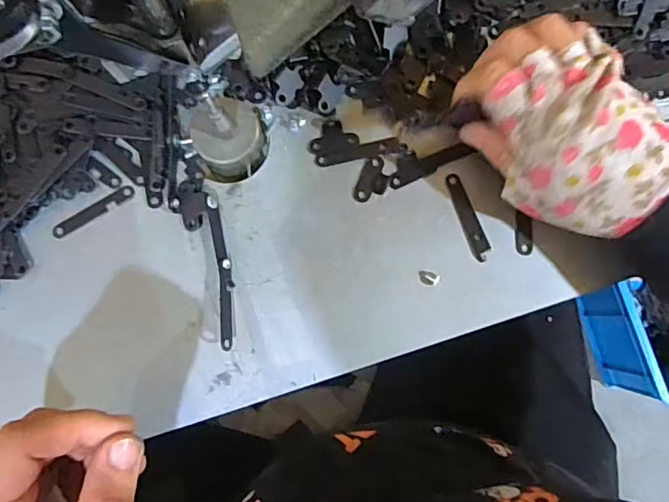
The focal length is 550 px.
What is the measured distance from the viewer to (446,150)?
32.6 centimetres

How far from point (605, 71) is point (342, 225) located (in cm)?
15.6

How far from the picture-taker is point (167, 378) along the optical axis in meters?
0.32

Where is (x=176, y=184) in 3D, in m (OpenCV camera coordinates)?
(-0.092, -0.039, 0.321)

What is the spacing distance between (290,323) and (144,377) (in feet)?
0.29

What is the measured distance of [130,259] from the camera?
322 mm

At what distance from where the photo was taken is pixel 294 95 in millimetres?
328

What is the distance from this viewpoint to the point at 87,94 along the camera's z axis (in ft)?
1.05

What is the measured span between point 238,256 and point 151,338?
0.07 metres

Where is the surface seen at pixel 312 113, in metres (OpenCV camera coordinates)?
(-0.013, -0.083, 0.329)

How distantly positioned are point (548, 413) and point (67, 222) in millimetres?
411

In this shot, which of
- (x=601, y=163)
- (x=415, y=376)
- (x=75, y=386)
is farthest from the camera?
(x=415, y=376)

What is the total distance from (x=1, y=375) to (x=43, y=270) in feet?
0.20

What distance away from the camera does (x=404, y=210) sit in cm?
32.4

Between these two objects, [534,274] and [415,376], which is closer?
[534,274]

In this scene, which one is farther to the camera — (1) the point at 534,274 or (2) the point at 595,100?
(1) the point at 534,274

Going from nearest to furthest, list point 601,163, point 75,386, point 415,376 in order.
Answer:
point 601,163, point 75,386, point 415,376

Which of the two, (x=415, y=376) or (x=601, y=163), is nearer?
(x=601, y=163)

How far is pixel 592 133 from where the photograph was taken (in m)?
0.26

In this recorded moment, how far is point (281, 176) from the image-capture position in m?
0.33

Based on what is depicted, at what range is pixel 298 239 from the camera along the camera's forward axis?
0.32 meters

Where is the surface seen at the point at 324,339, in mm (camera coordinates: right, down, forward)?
(-6, 50, 315)

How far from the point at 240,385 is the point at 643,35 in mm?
318
